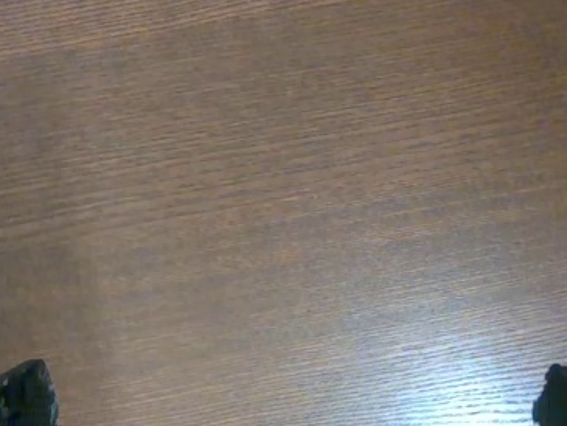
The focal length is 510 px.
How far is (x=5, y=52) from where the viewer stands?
11.21 inches

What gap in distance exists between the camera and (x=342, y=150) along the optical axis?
0.956 feet

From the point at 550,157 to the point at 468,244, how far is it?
7.1cm

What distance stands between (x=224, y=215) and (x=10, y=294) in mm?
131

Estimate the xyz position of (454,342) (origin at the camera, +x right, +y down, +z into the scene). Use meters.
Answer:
(0.102, 0.077, 0.299)

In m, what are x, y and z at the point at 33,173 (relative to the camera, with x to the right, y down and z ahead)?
(-0.142, -0.023, 0.289)

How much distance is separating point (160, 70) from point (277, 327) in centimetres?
16.2

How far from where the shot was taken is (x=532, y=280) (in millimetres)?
298

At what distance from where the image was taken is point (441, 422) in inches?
11.88

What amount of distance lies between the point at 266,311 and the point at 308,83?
13.5cm

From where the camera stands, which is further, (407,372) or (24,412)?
(407,372)

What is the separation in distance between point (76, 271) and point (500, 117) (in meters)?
0.263

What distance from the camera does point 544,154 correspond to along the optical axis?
293mm

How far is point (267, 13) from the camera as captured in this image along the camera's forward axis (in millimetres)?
286

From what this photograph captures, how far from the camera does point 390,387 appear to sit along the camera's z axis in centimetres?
30.0

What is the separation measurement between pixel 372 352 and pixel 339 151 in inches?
4.72

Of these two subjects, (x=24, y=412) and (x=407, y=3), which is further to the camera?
(x=407, y=3)

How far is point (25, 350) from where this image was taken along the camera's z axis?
0.295m

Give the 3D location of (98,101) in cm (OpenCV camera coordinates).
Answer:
(-10.5, -6.3, 28.7)

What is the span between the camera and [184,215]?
0.958 ft
